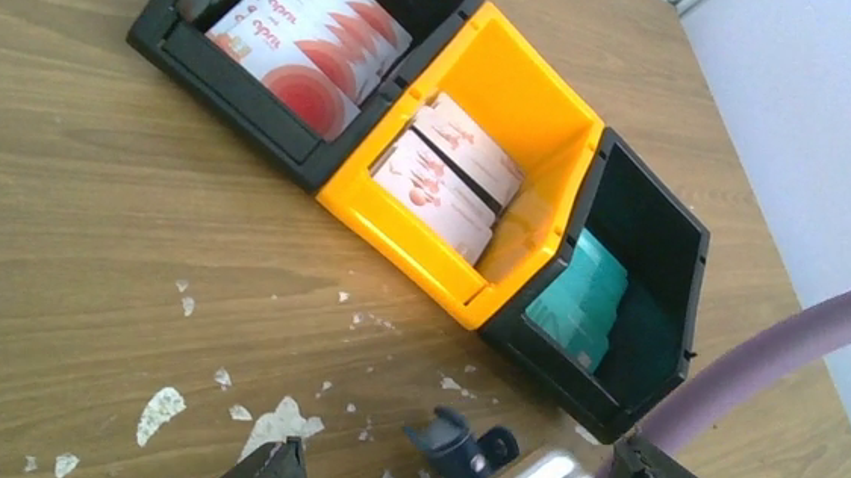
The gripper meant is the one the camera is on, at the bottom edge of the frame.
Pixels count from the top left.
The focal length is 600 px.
- how should u move the fingers to reach the pink card at (268, 56) (side, height, depth)
Measure in m. A rough figure will do. Use signs: + is right and down and forward.
= [-0.11, -0.03, +0.29]
